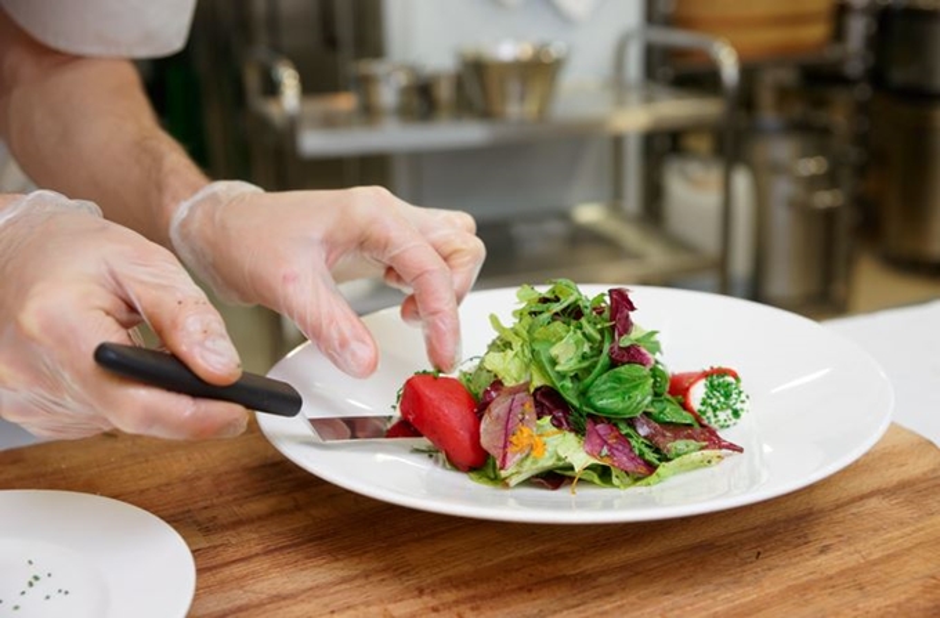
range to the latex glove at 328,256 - 857mm
